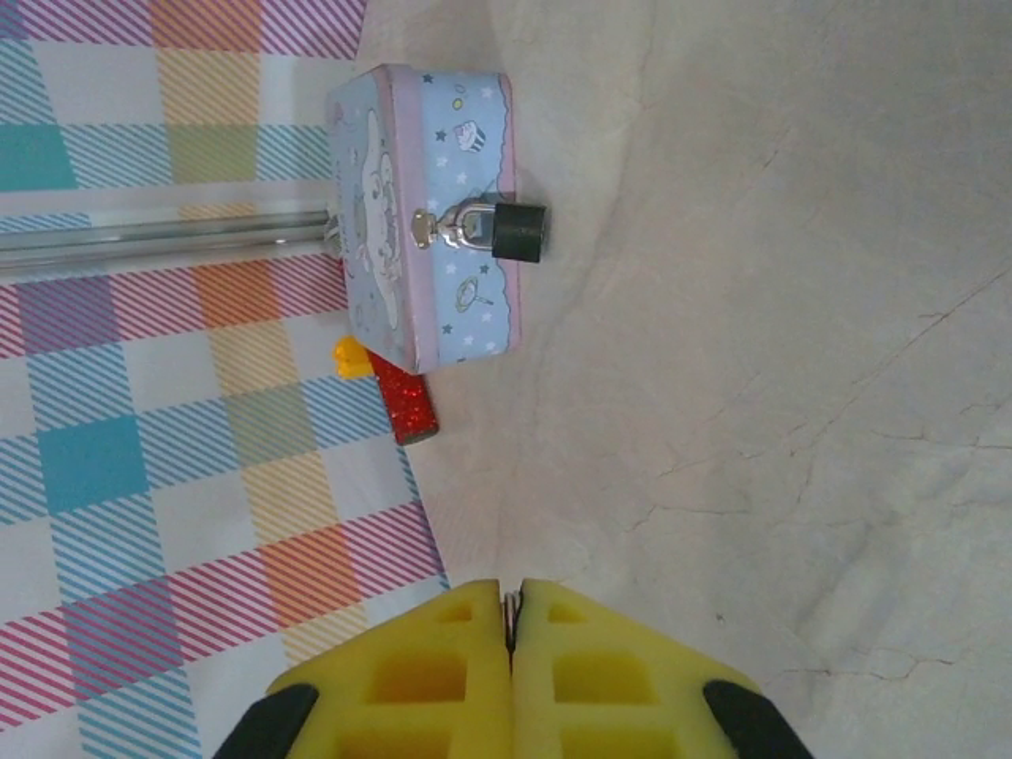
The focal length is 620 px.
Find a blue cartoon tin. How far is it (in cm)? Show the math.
Position in the image: (437, 236)
Edge pixels: (413, 70), (465, 361)
Span in the image = √((465 − 413)² + (361 − 70)²) = 296 px
Real span ≈ 16.6 cm
Distance from the camera = focal length × real span ÷ span in the image = 620 × 16.6 ÷ 296 = 34.8 cm
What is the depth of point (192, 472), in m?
0.65
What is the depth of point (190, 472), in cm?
65.2
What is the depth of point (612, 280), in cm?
31.3
